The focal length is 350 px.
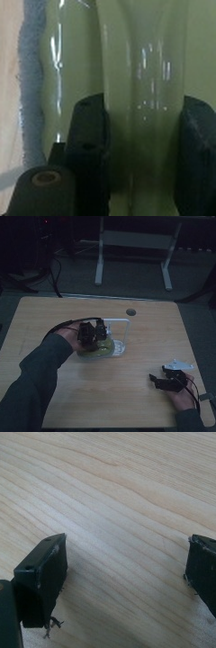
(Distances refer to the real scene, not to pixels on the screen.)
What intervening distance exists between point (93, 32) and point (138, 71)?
0.070 ft

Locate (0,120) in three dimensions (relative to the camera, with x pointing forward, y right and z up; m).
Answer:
(0.266, -0.082, -0.010)

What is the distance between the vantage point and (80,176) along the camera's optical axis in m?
0.077

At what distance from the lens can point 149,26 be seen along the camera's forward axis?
0.092 meters

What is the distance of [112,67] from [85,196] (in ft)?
0.113

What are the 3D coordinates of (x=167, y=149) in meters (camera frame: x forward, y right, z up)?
(0.095, 0.016, -0.011)

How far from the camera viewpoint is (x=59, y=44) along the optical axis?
4.26 inches

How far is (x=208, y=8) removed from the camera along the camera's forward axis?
4.27 inches

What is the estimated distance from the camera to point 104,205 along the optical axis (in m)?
0.079

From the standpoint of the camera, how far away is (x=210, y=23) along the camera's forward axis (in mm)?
110

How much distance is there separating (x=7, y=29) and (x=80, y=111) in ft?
0.609

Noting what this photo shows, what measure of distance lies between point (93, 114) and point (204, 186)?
34 millimetres

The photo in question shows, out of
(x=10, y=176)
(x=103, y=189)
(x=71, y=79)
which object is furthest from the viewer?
(x=10, y=176)

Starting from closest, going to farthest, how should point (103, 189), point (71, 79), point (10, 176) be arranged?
point (103, 189)
point (71, 79)
point (10, 176)

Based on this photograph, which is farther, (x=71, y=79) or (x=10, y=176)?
(x=10, y=176)

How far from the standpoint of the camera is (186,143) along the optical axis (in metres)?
0.090

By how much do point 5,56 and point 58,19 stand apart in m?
0.166

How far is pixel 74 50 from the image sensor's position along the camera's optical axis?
4.25 inches

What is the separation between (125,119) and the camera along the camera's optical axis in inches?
3.69

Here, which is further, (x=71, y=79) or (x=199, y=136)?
(x=71, y=79)

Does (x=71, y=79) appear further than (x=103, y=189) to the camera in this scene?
Yes

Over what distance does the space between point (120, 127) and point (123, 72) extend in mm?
15

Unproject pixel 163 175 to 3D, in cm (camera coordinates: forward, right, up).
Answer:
(9.5, 1.5, -1.9)
